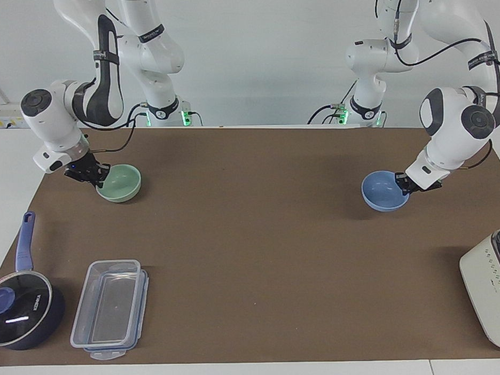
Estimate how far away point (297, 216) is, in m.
1.026
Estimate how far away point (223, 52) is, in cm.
166.6
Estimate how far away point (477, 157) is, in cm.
118.7
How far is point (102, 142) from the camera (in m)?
1.187
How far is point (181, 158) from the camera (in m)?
1.154
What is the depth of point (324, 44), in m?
1.650
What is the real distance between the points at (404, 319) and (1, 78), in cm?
215.1
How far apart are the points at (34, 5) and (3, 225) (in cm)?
104.0
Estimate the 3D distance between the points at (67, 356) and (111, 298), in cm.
15.3
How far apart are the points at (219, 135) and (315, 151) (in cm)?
35.9
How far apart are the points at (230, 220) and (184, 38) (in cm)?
105.7
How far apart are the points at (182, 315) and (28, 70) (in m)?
1.618
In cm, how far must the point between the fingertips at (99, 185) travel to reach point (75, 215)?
11.4
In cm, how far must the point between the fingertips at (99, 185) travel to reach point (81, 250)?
20.9
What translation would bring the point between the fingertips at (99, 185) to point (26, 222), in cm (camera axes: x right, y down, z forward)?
-11.9, 10.2, -15.0
